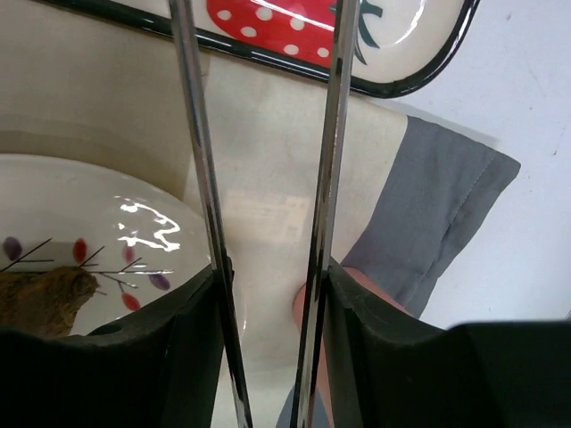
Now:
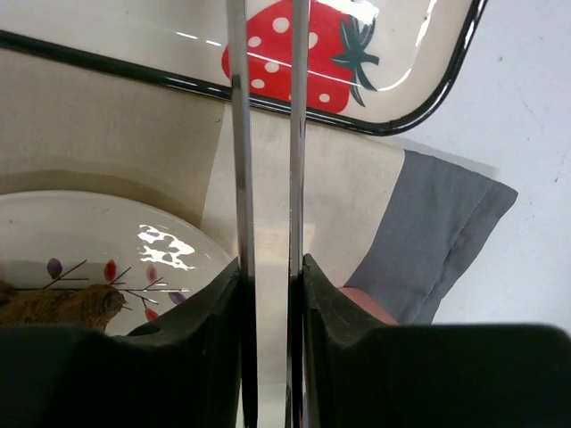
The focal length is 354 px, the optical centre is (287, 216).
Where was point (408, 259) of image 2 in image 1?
[406, 235]
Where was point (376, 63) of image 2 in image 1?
[380, 15]
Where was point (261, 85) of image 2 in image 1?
[253, 34]
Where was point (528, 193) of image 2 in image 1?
[527, 167]
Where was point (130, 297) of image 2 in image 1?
[104, 280]
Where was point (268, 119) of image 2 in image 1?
[260, 76]
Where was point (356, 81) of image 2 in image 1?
[357, 35]
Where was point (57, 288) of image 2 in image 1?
[16, 271]
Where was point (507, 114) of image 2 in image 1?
[511, 80]
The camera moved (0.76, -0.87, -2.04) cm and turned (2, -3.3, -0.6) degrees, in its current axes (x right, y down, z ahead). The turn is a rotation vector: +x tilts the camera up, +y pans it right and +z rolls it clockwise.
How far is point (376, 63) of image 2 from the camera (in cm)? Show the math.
Match in image 1: (380, 15)
Lens distortion: small
Without the rotation = (380, 15) rotated by (-2, 3.3, 0.6) degrees = (402, 29)
Disparity in y = 29 - 63 = -34 px
Pixels from centre = 29 - 216 = -187 px
Depth = (focal length * move down - pixels from centre * move ahead) / disparity = (354 * (-0.87) - (-187) * (-2.04)) / (-34) = (-307.98 - 381.48) / (-34) = -689.46 / (-34) = 20.3 cm
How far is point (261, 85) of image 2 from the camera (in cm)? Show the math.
Match in image 1: (253, 34)
Lens distortion: small
Without the rotation = (253, 34) rotated by (-2, 3.3, 0.6) degrees = (276, 50)
Disparity in y = 50 - 85 = -35 px
Pixels from centre = 50 - 216 = -166 px
Depth = (focal length * move down - pixels from centre * move ahead) / disparity = (354 * (-0.87) - (-166) * (-2.04)) / (-35) = (-307.98 - 338.64) / (-35) = -646.62 / (-35) = 18.5 cm
